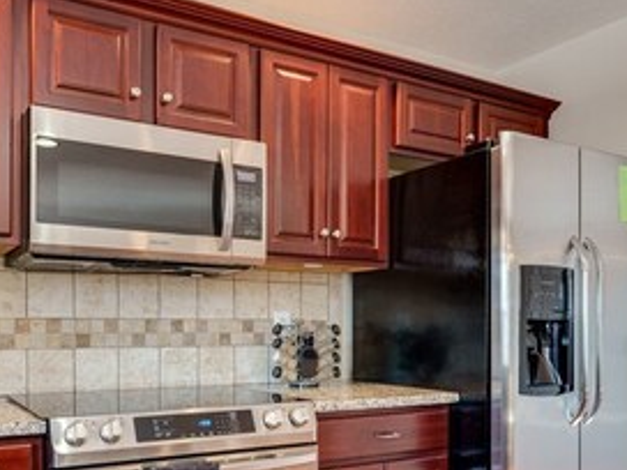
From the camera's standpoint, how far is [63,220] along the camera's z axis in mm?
1919

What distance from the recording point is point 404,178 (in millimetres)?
2781

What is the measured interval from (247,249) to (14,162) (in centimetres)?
78

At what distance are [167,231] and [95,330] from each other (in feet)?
1.79

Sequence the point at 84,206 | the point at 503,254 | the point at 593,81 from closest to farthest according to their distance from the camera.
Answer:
the point at 84,206 → the point at 503,254 → the point at 593,81

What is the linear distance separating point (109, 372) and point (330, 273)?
3.58ft

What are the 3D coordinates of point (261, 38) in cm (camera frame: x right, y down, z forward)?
(-20, -69, 248)

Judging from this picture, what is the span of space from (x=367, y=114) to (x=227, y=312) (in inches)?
38.2

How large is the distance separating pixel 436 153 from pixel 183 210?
49.4 inches

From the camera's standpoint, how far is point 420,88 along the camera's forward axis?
2.91 metres

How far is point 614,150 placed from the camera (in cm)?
314

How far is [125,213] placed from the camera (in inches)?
79.7

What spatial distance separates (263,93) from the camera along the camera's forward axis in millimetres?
2475

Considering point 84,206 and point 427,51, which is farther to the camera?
point 427,51

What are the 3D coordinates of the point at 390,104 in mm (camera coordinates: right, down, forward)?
(294, -509, 2823)

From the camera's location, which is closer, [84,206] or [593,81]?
[84,206]

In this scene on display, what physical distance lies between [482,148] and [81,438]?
5.47ft

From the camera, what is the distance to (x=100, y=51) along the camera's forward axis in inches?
84.1

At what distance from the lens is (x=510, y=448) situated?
228cm

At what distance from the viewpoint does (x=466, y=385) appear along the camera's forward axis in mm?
2404

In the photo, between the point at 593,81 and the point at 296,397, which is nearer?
the point at 296,397

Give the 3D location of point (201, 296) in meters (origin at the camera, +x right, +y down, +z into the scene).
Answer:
(-0.46, 0.25, 2.62)

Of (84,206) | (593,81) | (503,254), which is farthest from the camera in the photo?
(593,81)
